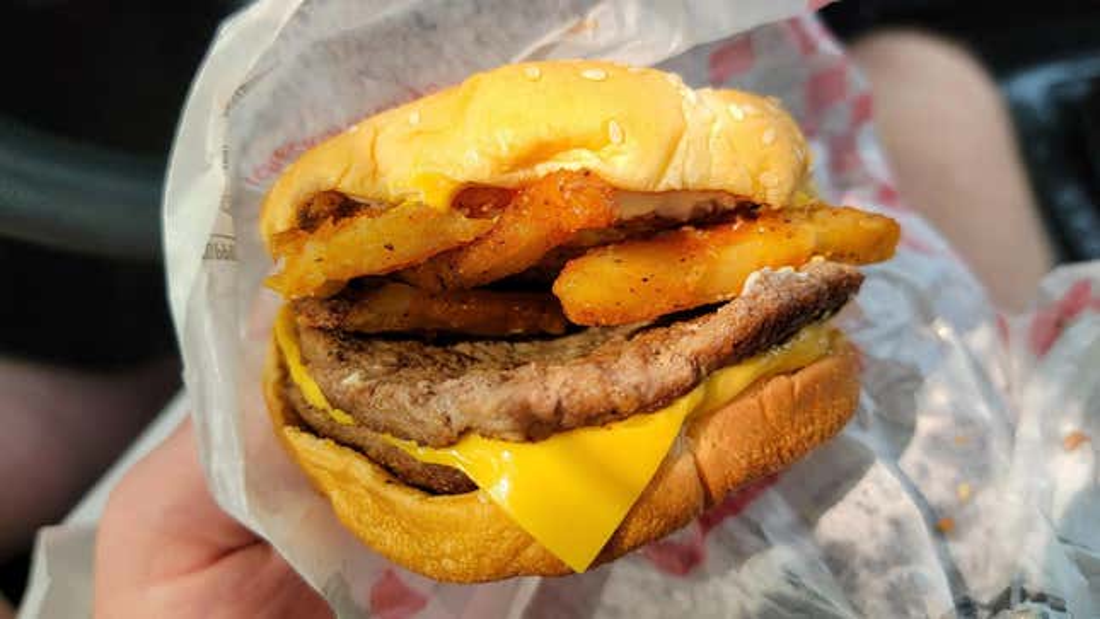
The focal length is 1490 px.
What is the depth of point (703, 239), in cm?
27.0
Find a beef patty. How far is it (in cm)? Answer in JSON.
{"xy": [560, 364], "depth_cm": 26.1}
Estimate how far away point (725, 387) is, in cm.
26.1
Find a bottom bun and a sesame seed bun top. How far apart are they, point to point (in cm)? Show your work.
Bottom bun: pixel (654, 517), depth ≈ 25.5 cm
Sesame seed bun top: pixel (553, 137), depth ≈ 25.8 cm
Gap across the image ≈ 6.8 cm
Depth gap = 25.8 − 25.5 = 0.3 cm
Straight-line distance = √(gap across the image² + depth gap²) = √(6.8² + 0.3²) = 6.8 cm
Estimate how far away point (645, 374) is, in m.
0.25
